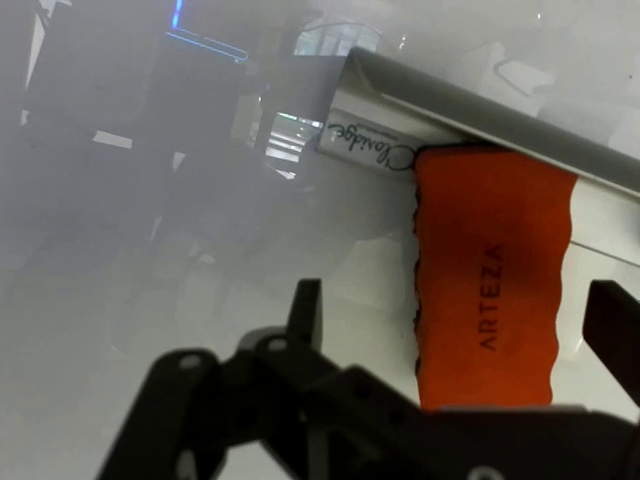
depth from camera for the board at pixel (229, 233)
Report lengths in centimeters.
21 cm.
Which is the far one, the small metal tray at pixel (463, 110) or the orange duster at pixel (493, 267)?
The orange duster.
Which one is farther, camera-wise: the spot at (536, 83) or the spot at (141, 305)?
The spot at (141, 305).
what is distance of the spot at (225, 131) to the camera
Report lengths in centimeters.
19 cm.
